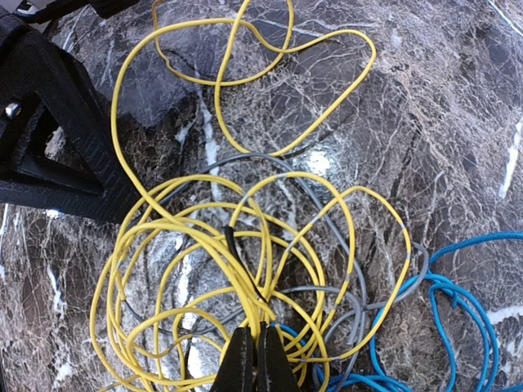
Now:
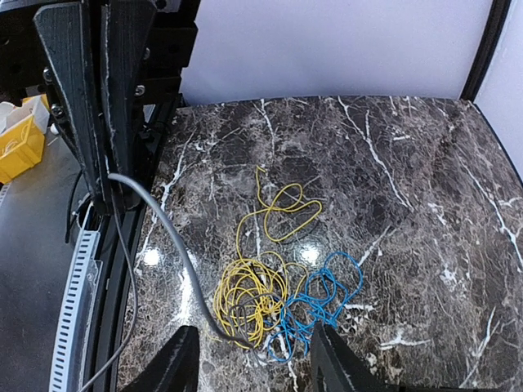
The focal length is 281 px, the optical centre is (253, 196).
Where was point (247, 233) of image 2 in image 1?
[179, 135]
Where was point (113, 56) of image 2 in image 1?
moved
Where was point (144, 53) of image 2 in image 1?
moved
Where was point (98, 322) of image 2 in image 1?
out of view
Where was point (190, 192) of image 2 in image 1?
hidden
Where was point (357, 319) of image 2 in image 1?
[513, 347]
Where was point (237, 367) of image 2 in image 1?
out of view
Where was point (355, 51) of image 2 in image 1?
out of view
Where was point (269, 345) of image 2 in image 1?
out of view
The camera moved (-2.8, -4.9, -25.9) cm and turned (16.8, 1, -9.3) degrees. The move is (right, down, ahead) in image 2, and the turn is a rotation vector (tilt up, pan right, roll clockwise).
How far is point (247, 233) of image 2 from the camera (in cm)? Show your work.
In image 1: (179, 135)
Lens distortion: small
Corrected for the turn = (179, 135) rotated by (-16.8, -1, 9.3) degrees = (180, 207)
Parallax in x = 180 - 247 = -67 px
Pixels from centre = 180 - 253 = -73 px
Depth = (focal length · move right - pixels from centre · move ahead) / parallax = (281 · (-2.8) - (-73) · (-25.9)) / (-67) = (-786.8 - 1890.7) / (-67) = -2677.5 / (-67) = 40.0 cm
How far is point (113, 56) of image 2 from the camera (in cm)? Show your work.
In image 1: it moved, so can't triangulate
Depth ≈ 7.8 cm
